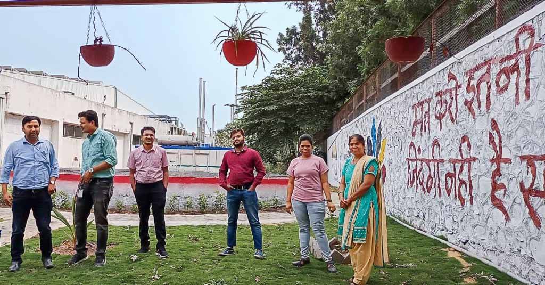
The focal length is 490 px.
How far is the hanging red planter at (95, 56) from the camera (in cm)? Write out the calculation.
Endpoints: (80, 53), (115, 52)
Actual size: about 33.5 cm
Apparent size = sqrt((115 - 80)^2 + (53 - 52)^2) = 35 px
Depth = focal length * actual size / apparent size = 490 * 33.5 / 35 = 469.0 cm
